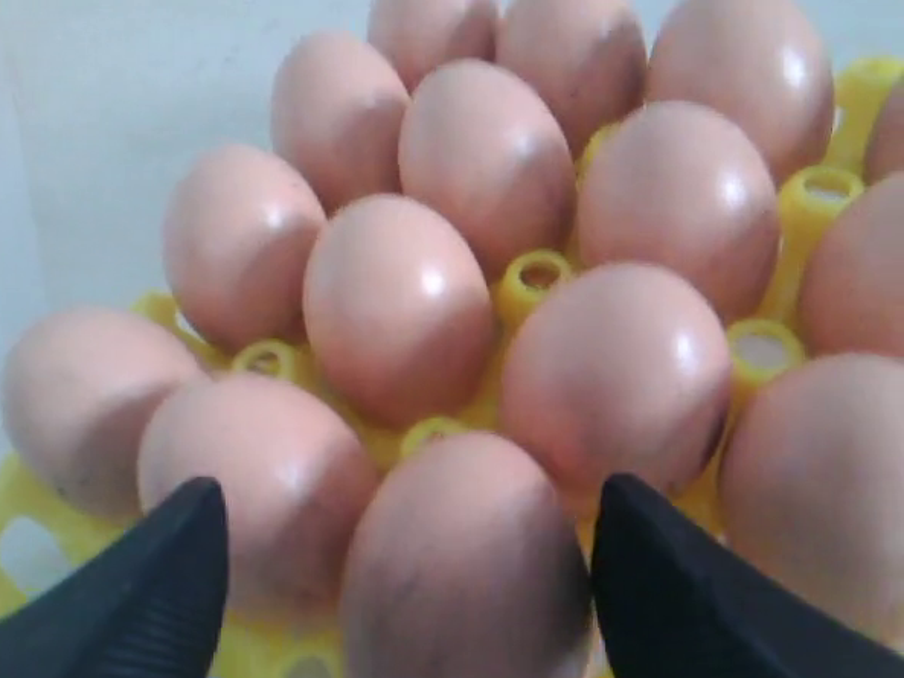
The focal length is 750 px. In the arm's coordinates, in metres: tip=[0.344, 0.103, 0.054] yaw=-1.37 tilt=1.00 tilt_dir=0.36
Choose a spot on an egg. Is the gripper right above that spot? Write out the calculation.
Egg: at (462, 604)
Spot straight below the gripper: (410, 526)
Gap right in the image ≈ 0.009 m
Gap up in the image ≈ -0.014 m
Image right, in the arm's axes = (cos(yaw), sin(yaw)) = (cos(-1.37), sin(-1.37)) = (0.199, -0.980)
Image up, in the arm's axes = (-sin(yaw), cos(yaw)) = (0.980, 0.199)
Move = gap right × image right + gap up × image up = 0.009 × (0.199, -0.980) + (-0.014) × (0.980, 0.199) = (-0.012, -0.012) m
Target = tip + move = (0.344, 0.103) + (-0.012, -0.012) = (0.332, 0.091) m
Length of the move = √((-0.012)² + (-0.012)²) = 0.017 m
Lined up (within 0.02 m)? 0.017 < 0.02, so yes
